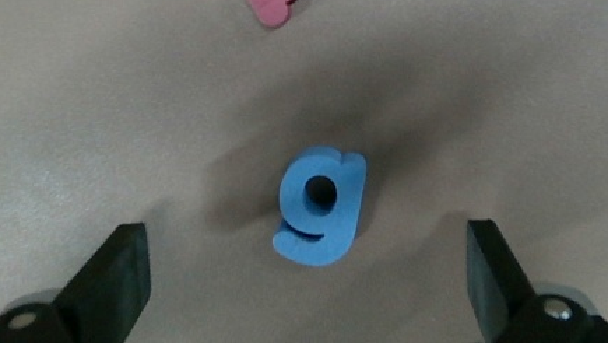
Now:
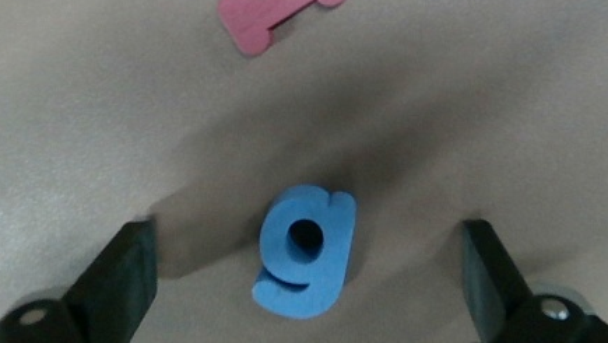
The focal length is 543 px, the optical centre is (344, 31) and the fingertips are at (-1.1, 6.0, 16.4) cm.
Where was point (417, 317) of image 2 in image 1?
[422, 281]
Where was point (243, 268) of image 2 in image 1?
[264, 221]
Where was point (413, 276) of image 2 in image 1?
[418, 244]
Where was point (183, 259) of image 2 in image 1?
[210, 214]
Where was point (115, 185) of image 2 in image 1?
[149, 146]
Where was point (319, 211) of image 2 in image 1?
[332, 169]
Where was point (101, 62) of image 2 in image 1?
[134, 36]
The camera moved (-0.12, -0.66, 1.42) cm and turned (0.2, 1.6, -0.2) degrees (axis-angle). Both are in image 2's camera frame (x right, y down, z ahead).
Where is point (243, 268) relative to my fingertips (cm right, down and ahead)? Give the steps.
Same point in image 1: (264, 221)
Lens distortion: small
With the camera's turn undone = (264, 221) rotated by (-0.2, -1.6, 0.2) degrees = (248, 224)
Parallax in y = 224 - 268 = -44 px
Pixels from centre = 224 - 31 = 193 px
Depth = (focal length × move down - pixels from centre × move ahead) / parallax = (543 × (-0.66) - 193 × 1.42) / (-44) = (-358.38 - 274.06) / (-44) = -632.44 / (-44) = 14.4 cm
Right of the camera = (x - centre x) × depth / focal length = (243 - 344) × 14.4 / 543 = -2.7 cm
Down from the camera = (y - centre y) × depth / focal length = (268 - 31) × 14.4 / 543 = 6.3 cm
From the fingertips = (right, down, depth) - fingertips = (-2.7, 6.3, 14.4) - (-1.1, 6.0, 16.4) = (-1.6, 0.3, -2.0) cm
If I closed now, would that point be between the fingertips? yes
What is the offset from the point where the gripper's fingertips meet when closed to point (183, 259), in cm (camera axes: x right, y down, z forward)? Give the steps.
Same point in image 1: (210, 214)
Lens distortion: small
With the camera's turn undone = (210, 214) rotated by (-0.2, -1.6, 0.2) degrees = (193, 217)
Parallax in y = 217 - 259 = -42 px
Pixels from centre = 217 - 31 = 186 px
Depth = (focal length × move down - pixels from centre × move ahead) / parallax = (543 × (-0.66) - 186 × 1.42) / (-42) = (-358.38 - 264.12) / (-42) = -622.5 / (-42) = 14.8 cm
Right of the camera = (x - centre x) × depth / focal length = (183 - 344) × 14.8 / 543 = -4.4 cm
Down from the camera = (y - centre y) × depth / focal length = (259 - 31) × 14.8 / 543 = 6.2 cm
From the fingertips = (right, down, depth) - fingertips = (-4.4, 6.2, 14.8) - (-1.1, 6.0, 16.4) = (-3.3, 0.2, -1.6) cm
If I closed now, would that point be between the fingertips? maybe
